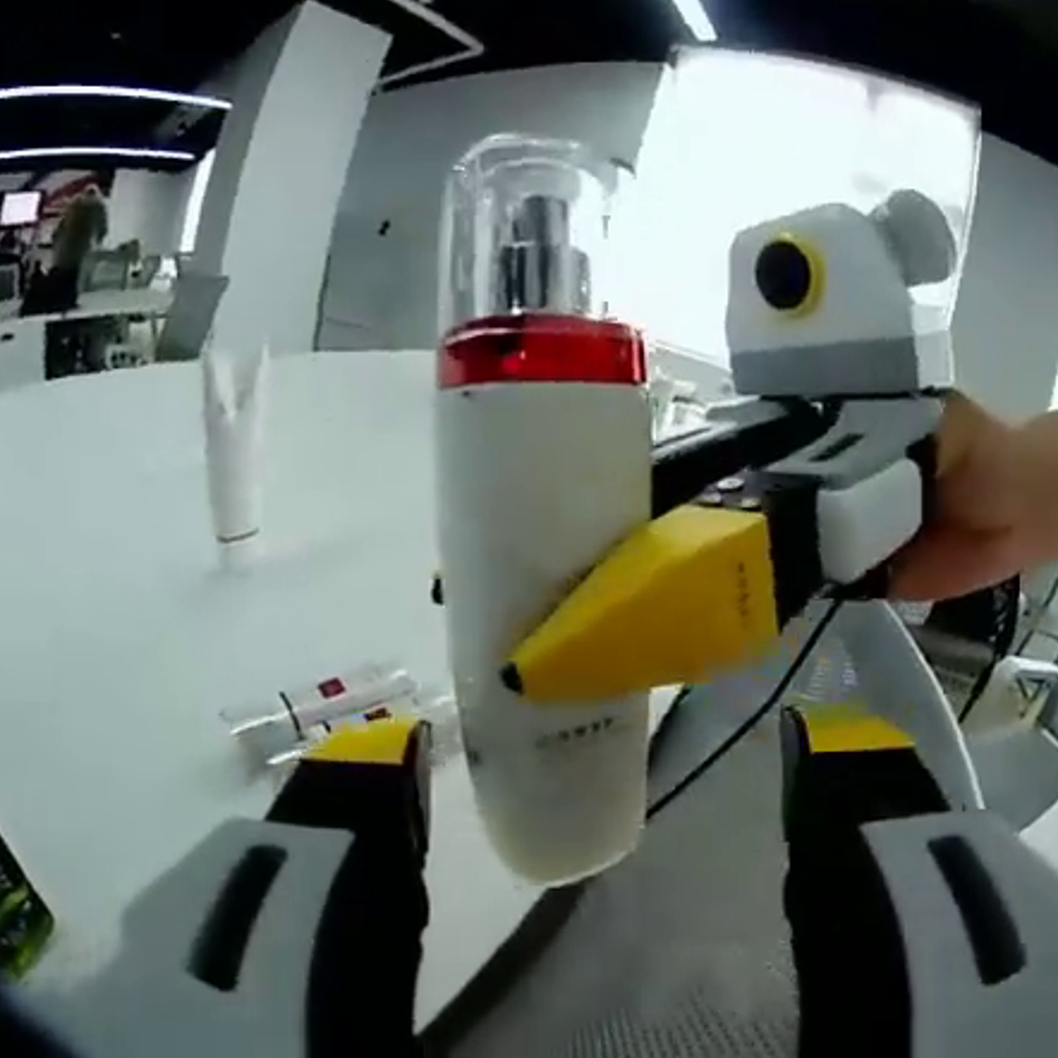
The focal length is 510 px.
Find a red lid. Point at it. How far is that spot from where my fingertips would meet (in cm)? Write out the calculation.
Where the fingertips would meet: pixel (596, 680), depth ≈ 12.4 cm
Red lid: pixel (537, 345), depth ≈ 8.1 cm
Forward = object depth - fingertip depth = 8.1 - 12.4 = -4.3 cm
Right of the fingertips ≈ -0.9 cm
Down from the fingertips ≈ -7.3 cm
Straight-line distance = sqrt(forward^2 + right^2 + down^2) = sqrt((-4.3)^2 + (-0.9)^2 + (-7.3)^2) = 8.5 cm
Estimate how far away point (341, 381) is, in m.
0.951
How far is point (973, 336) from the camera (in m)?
1.824
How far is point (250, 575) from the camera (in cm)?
33.9
